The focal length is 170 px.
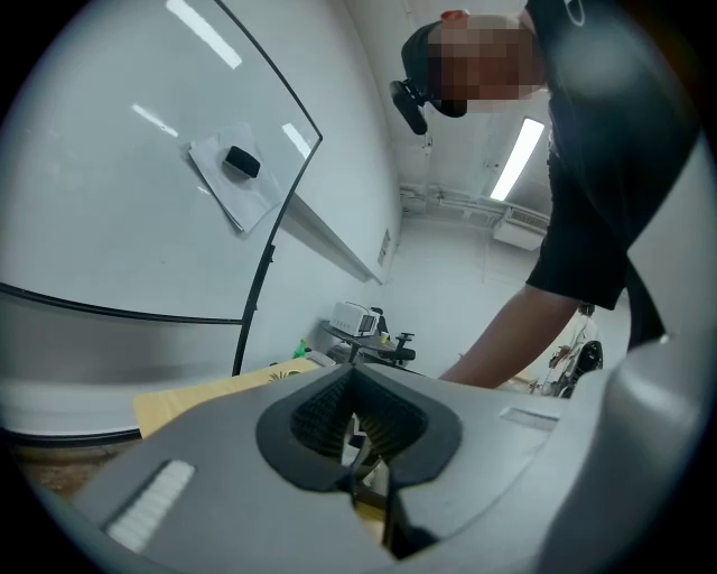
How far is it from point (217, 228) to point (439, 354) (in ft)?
10.871

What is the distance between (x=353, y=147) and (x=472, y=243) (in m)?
2.819

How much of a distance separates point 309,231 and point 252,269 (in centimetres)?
73.9

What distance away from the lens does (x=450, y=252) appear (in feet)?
9.646

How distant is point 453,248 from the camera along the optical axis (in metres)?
2.936

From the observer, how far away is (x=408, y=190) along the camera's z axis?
8.481 ft

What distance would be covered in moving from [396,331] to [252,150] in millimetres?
3125

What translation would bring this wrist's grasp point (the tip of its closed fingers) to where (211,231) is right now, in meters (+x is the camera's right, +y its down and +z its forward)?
(-0.430, -0.213, 0.278)

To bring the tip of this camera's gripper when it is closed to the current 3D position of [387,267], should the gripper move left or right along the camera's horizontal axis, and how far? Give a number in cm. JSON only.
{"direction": "right", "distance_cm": 54.6}

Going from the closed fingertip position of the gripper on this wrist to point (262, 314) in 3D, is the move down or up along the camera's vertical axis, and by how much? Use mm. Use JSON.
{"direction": "down", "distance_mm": 129}

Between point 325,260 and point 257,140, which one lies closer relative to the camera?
point 257,140

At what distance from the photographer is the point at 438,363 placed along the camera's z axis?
106.61 inches

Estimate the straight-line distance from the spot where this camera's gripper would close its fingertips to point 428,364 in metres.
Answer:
3.247

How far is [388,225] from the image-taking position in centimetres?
251.9

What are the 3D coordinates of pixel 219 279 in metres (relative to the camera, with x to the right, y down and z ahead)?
(-0.440, -0.021, 0.452)

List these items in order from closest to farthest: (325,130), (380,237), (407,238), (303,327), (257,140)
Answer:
(257,140)
(325,130)
(303,327)
(380,237)
(407,238)

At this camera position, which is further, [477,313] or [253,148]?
[477,313]

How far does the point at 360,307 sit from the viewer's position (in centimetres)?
150.8

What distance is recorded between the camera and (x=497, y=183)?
4.861 feet

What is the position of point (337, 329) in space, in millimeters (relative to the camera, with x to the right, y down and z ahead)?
(-174, 388, 1499)

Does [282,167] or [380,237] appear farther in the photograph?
[380,237]

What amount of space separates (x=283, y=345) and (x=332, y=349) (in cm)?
93.1

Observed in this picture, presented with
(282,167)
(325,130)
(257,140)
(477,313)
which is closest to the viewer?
(257,140)

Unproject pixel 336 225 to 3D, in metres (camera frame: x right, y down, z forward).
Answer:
(-0.154, -0.460, 1.238)

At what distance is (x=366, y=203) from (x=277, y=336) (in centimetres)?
148.7

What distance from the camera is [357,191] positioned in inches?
54.94

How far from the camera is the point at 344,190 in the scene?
120.5cm
